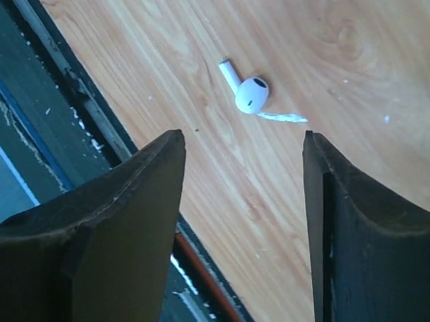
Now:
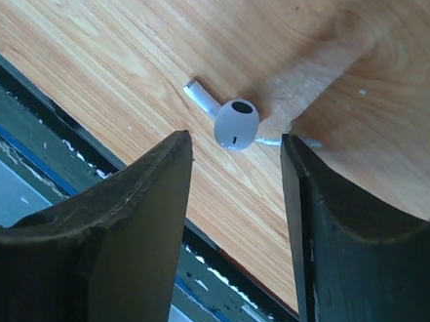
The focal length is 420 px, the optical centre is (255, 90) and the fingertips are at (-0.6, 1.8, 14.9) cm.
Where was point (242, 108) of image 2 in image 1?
[260, 83]
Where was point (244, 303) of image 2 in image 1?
[185, 289]
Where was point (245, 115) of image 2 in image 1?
[261, 88]
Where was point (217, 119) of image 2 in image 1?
[240, 88]
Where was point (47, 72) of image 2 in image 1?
[92, 41]
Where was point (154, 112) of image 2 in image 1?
[180, 85]
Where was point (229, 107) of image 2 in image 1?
[251, 81]
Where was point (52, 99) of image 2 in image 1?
[83, 65]
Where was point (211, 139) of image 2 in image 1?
[221, 111]
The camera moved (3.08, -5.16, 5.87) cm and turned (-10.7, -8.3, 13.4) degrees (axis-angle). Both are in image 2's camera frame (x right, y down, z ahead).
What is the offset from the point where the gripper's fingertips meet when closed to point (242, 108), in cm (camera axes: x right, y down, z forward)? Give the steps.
Match in image 1: (260, 83)
Lens distortion: small
With the camera's turn undone = (260, 83) rotated by (10.7, 8.3, -13.4) degrees = (311, -5)
Disparity in y = -5 - 108 = -113 px
Pixels from centre = -5 - 90 = -95 px
Depth = (focal length · move down - pixels from centre · move ahead) / disparity = (420 · (-5.16) - (-95) · 5.87) / (-113) = (-2167.2 - (-557.65)) / (-113) = -1609.55 / (-113) = 14.2 cm
Right of the camera = (x - centre x) · depth / focal length = (242 - 255) · 14.2 / 420 = -0.4 cm
Down from the camera = (y - centre y) · depth / focal length = (108 - 90) · 14.2 / 420 = 0.6 cm
Offset = (right, down, depth) - fingertips = (-0.4, 0.6, 14.2) - (-0.6, 1.8, 14.9) = (0.2, -1.2, -0.7) cm
Is that point where the fingertips would close? maybe
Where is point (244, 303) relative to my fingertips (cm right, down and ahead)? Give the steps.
Match in image 1: (185, 289)
Lens distortion: small
With the camera's turn undone = (185, 289) rotated by (10.7, 8.3, -13.4) degrees = (284, 202)
Disparity in y = 202 - 303 = -101 px
Pixels from centre = 202 - 90 = 112 px
Depth = (focal length · move down - pixels from centre · move ahead) / disparity = (420 · (-5.16) - 112 · 5.87) / (-101) = (-2167.2 - 657.44) / (-101) = -2824.64 / (-101) = 28.0 cm
Right of the camera = (x - centre x) · depth / focal length = (244 - 255) · 28.0 / 420 = -0.7 cm
Down from the camera = (y - centre y) · depth / focal length = (303 - 90) · 28.0 / 420 = 14.2 cm
Offset = (right, down, depth) - fingertips = (-0.7, 14.2, 28.0) - (-0.6, 1.8, 14.9) = (-0.1, 12.4, 13.1) cm
Is that point where the fingertips would close? no
